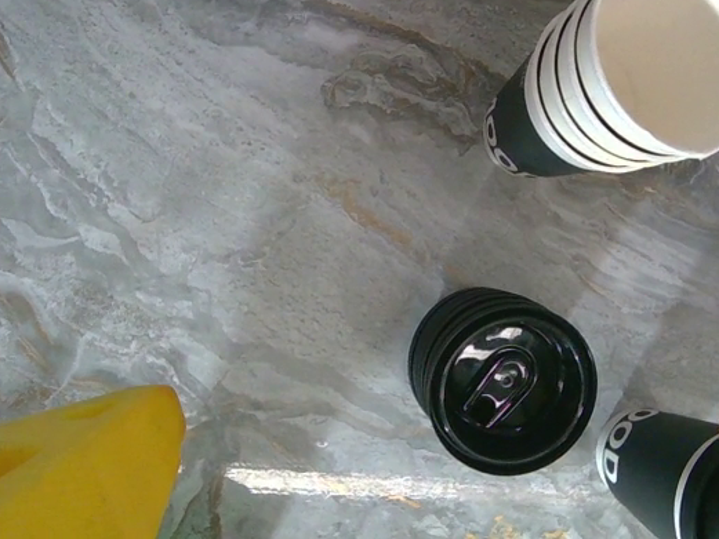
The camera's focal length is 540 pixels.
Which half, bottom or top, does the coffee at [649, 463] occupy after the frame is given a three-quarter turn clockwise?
Top.
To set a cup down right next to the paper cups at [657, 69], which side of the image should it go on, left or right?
Right.
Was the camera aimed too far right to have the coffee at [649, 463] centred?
No.
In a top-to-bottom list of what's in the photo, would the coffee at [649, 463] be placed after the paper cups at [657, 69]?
Yes.
